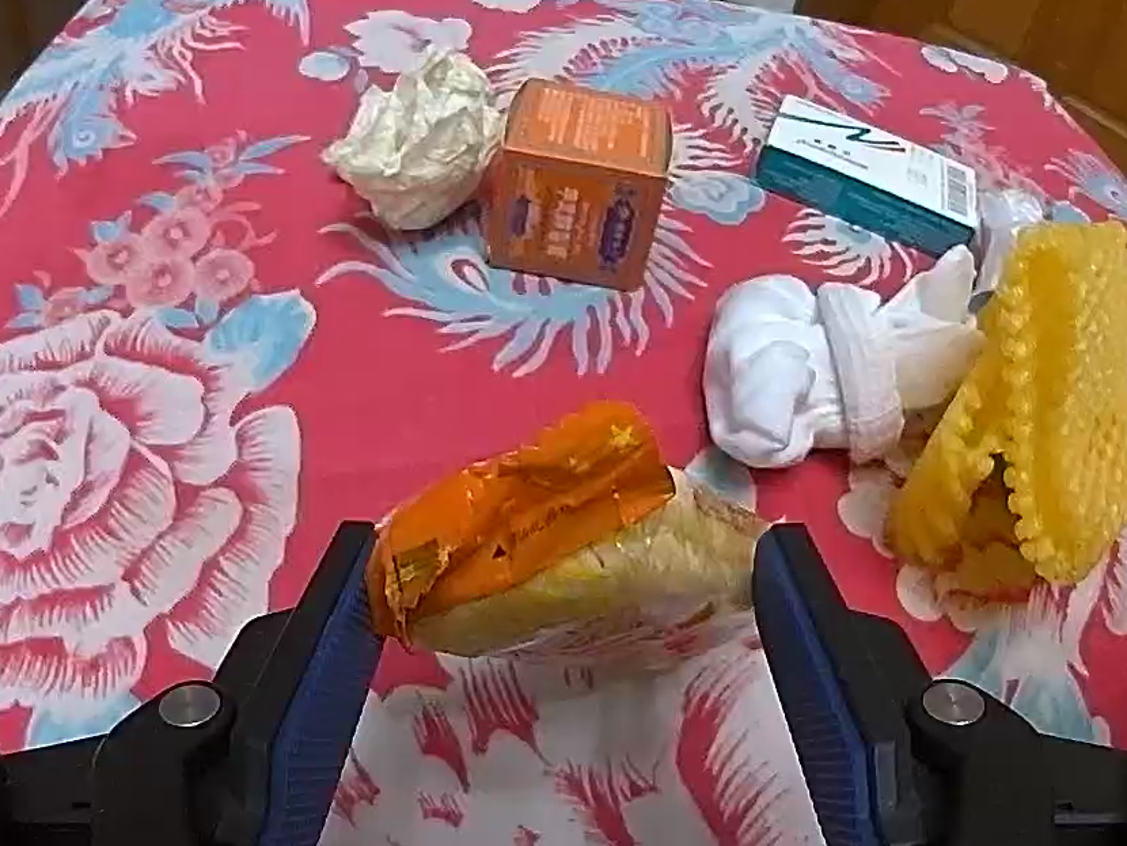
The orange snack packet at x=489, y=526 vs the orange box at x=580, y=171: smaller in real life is the orange snack packet.
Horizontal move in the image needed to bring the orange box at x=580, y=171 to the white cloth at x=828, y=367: right.
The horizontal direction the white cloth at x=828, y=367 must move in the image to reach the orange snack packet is left.
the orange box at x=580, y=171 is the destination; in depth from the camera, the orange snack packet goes farther
